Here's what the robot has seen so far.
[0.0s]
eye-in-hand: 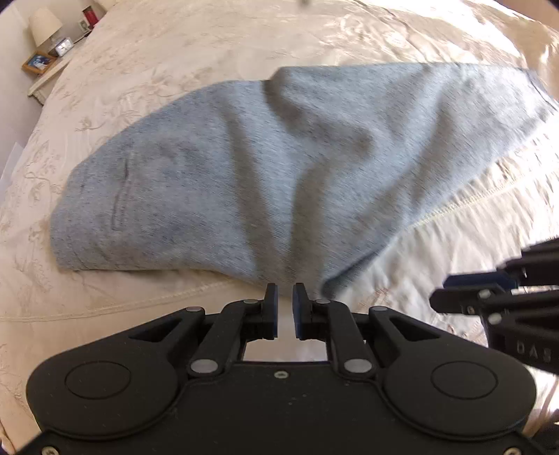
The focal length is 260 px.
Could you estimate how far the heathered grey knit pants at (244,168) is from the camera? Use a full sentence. From where the picture was taken, the heathered grey knit pants at (244,168) are about 23.3 cm away.
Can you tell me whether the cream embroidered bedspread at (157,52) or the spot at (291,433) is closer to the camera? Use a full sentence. Of the cream embroidered bedspread at (157,52) and the spot at (291,433), nearest the camera position is the spot at (291,433).
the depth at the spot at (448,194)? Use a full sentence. From the viewpoint of this photo, the spot at (448,194) is 22.2 cm away.
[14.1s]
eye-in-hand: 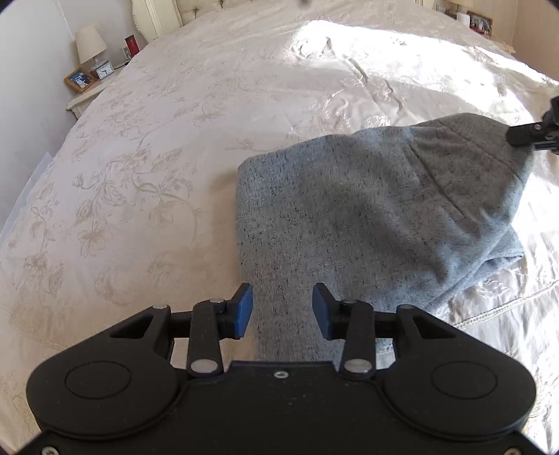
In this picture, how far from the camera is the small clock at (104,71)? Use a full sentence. The distance from the camera to the small clock at (104,71) is 112.6 cm.
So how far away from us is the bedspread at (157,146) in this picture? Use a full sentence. From the lens, the bedspread at (157,146) is about 41.3 cm away.
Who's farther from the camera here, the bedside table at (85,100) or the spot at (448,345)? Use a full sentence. Seen from the camera, of the bedside table at (85,100) and the spot at (448,345) the further one is the bedside table at (85,100).
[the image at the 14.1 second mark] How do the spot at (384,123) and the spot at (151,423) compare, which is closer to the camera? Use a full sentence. Depth-wise, of the spot at (384,123) and the spot at (151,423), the nearer is the spot at (151,423).
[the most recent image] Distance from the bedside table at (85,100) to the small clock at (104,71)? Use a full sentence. In the real scene, the small clock at (104,71) and the bedside table at (85,100) are separated by 22.2 cm, point to point.
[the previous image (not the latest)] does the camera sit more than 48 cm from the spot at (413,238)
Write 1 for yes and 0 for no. 0
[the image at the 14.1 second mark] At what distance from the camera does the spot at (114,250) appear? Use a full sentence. The distance between the lens and the spot at (114,250) is 29.5 cm.
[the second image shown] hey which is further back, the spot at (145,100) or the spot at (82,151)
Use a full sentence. For the spot at (145,100) versus the spot at (82,151), the deeper object is the spot at (145,100).
